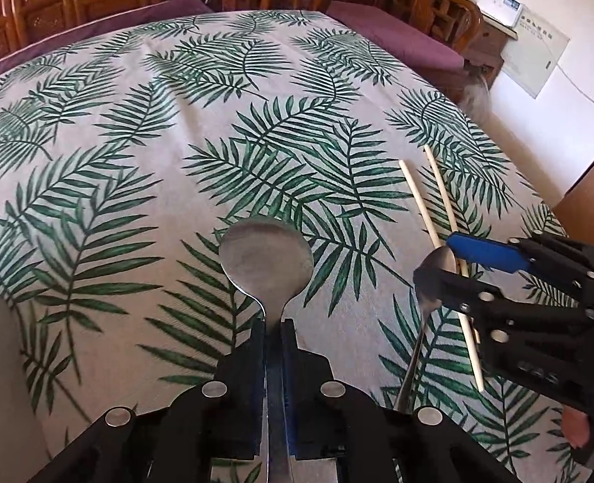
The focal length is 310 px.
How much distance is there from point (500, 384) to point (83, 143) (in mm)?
374

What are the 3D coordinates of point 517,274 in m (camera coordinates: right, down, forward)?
(0.193, 0.027, 0.222)

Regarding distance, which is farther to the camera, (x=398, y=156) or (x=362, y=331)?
(x=398, y=156)

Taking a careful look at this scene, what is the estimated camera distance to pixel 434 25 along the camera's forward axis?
946mm

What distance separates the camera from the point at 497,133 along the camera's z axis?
55.08 inches

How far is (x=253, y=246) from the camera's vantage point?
14.4cm

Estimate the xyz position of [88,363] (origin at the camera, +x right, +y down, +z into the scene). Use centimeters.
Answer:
(-11.0, 6.4, 13.0)

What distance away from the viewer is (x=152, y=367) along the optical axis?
138 millimetres

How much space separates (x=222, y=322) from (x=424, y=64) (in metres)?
0.976

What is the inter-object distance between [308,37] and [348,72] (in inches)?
4.70

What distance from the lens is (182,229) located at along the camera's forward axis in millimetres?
185

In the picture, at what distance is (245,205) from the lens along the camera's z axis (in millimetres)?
204

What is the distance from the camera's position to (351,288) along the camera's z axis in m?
0.185

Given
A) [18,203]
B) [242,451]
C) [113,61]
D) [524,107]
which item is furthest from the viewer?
[524,107]

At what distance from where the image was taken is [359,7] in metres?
0.962

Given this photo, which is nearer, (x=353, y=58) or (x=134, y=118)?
(x=134, y=118)

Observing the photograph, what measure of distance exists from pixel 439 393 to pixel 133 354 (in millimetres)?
175

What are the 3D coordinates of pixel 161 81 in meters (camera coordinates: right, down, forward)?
(-0.137, -0.169, 0.272)

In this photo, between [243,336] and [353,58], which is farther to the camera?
[353,58]

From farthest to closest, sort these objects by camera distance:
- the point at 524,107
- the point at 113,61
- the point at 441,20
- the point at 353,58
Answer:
1. the point at 524,107
2. the point at 441,20
3. the point at 353,58
4. the point at 113,61

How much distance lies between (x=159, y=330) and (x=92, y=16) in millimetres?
1119

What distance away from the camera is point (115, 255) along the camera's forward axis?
0.545 ft

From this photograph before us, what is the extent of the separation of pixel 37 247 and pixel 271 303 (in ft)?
0.541
